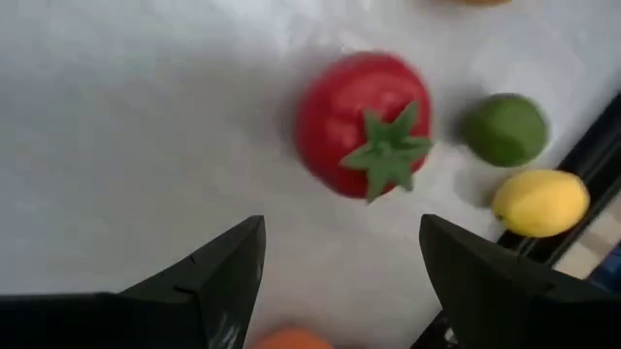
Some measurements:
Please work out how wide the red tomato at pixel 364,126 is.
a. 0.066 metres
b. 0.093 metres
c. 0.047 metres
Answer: a. 0.066 metres
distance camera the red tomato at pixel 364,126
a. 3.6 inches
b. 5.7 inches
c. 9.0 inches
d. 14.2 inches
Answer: b. 5.7 inches
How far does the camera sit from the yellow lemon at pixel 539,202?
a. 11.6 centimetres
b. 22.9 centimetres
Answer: b. 22.9 centimetres
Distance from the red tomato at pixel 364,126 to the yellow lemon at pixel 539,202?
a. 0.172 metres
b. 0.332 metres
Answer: a. 0.172 metres
